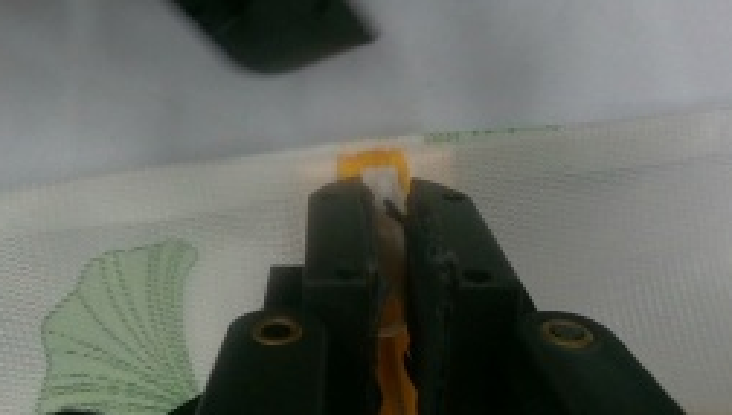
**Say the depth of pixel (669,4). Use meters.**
Around 0.145 m

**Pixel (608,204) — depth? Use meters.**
Around 0.128 m

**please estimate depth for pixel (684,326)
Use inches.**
Around 4.7 in

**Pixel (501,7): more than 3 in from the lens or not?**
Yes

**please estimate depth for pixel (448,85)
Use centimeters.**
Around 13.7 cm

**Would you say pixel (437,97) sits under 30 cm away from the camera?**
Yes

